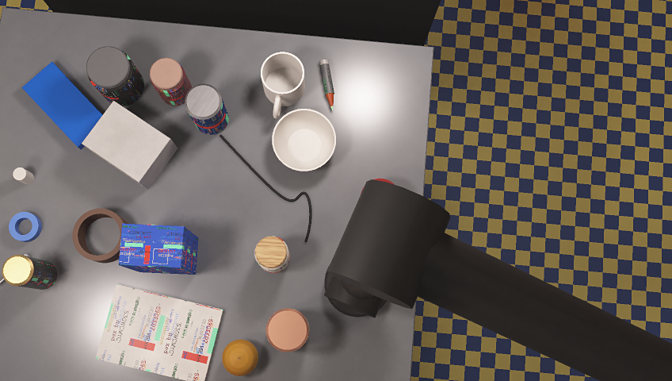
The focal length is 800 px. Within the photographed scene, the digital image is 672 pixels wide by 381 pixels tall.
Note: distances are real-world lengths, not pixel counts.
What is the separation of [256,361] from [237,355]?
0.129 ft

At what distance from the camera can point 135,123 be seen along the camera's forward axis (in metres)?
1.456

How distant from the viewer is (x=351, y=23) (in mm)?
1781

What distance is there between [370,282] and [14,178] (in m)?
0.947

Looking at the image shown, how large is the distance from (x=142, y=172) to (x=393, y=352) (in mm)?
561

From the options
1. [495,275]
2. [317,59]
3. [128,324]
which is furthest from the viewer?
[317,59]

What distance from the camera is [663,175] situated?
2.458m

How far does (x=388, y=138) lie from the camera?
5.062ft

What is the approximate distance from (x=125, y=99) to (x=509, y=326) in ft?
3.083

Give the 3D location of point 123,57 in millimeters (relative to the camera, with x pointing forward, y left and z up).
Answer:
(1431, 380, 237)

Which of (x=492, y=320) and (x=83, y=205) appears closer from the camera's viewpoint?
(x=492, y=320)

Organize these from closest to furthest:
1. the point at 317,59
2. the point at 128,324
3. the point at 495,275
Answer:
the point at 495,275, the point at 128,324, the point at 317,59

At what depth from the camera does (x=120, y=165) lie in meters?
1.442

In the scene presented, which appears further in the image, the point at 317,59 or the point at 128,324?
the point at 317,59

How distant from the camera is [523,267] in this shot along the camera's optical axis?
2.400m

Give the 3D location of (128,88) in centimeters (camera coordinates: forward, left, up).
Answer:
(146.6, 37.9, 18.6)

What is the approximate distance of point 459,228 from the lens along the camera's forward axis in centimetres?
241.6

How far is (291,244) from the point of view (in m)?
1.504

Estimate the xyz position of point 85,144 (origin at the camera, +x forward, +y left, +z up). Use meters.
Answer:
(1.447, 0.453, 0.082)

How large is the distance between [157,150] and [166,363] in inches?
15.15

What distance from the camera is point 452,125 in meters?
2.471

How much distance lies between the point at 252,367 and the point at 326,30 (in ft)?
2.648
